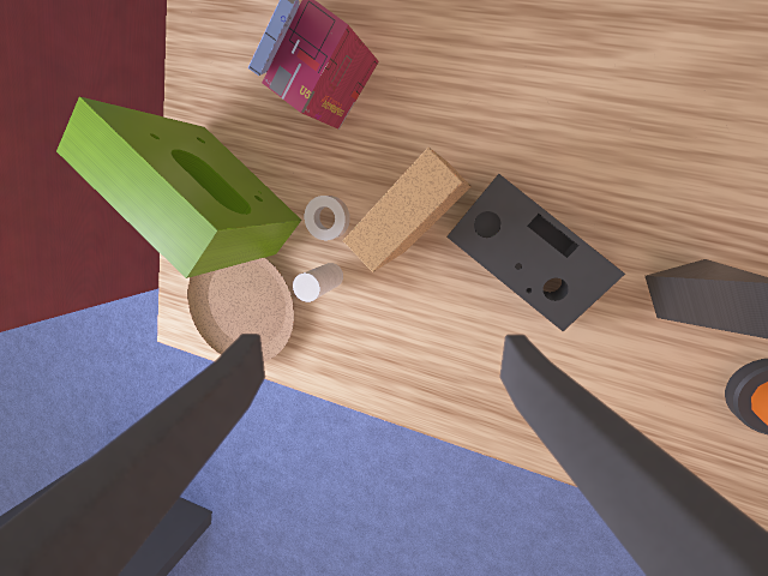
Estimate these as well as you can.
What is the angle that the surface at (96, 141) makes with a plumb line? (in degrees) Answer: about 90°
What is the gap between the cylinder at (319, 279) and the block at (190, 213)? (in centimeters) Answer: about 7 centimeters
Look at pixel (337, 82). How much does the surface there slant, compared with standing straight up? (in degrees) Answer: about 0°
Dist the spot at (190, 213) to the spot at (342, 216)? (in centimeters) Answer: about 19 centimeters
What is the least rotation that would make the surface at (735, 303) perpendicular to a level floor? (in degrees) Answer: about 25°
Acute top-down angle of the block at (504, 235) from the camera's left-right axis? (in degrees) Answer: about 37°
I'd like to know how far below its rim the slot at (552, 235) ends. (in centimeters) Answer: about 3 centimeters
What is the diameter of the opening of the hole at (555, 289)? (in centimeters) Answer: about 3 centimeters
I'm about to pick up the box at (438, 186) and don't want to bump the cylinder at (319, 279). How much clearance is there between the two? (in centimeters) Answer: about 9 centimeters
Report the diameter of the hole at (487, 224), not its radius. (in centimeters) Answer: about 3 centimeters
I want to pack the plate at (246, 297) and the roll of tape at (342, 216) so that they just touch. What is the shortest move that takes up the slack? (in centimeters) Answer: about 8 centimeters
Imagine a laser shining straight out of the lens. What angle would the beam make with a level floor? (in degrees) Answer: about 70°
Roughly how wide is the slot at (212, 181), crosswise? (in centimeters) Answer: about 5 centimeters
